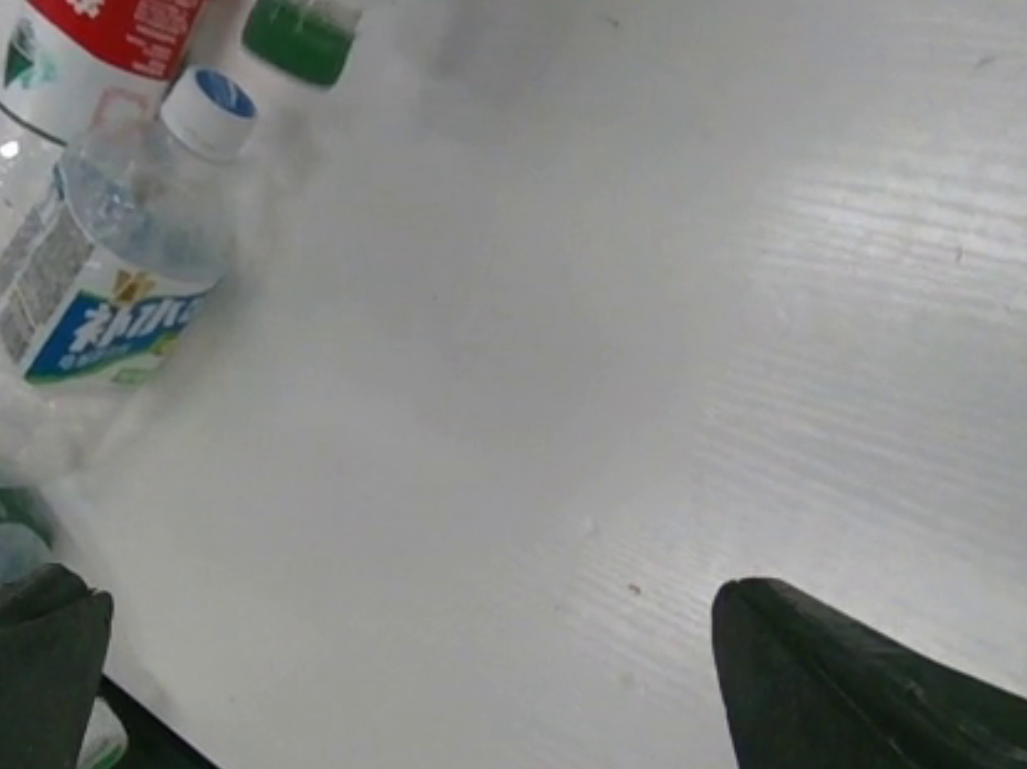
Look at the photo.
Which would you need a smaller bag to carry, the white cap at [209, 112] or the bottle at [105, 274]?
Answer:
The white cap.
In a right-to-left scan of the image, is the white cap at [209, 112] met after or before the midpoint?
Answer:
After.
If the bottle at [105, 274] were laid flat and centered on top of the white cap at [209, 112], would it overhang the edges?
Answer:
Yes.
